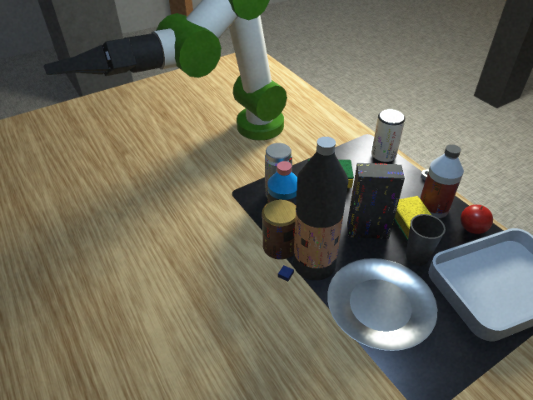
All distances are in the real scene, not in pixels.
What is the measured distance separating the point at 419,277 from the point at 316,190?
31.2 cm

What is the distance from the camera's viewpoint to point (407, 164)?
3.862 feet

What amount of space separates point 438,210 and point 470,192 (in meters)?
1.17

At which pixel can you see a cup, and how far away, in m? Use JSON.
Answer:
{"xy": [421, 244], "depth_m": 0.888}

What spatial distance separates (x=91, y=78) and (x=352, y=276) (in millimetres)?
2128

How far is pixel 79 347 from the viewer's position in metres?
0.82

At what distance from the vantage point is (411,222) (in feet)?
2.95

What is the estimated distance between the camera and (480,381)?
0.76m

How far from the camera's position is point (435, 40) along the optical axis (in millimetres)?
3189

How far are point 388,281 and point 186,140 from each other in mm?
672

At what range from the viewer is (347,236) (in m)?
1.00

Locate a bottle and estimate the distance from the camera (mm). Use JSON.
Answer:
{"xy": [319, 212], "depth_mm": 783}

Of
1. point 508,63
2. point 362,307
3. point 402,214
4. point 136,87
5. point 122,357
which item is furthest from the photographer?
point 508,63

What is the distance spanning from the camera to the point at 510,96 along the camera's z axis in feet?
8.37

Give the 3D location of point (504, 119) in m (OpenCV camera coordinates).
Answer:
(1.292, -0.437, 2.475)

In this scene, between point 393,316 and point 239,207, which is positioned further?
point 239,207

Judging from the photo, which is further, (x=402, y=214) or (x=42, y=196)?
(x=42, y=196)

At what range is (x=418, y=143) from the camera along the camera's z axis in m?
2.33

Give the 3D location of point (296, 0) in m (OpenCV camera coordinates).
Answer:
(0.244, -1.645, 3.758)
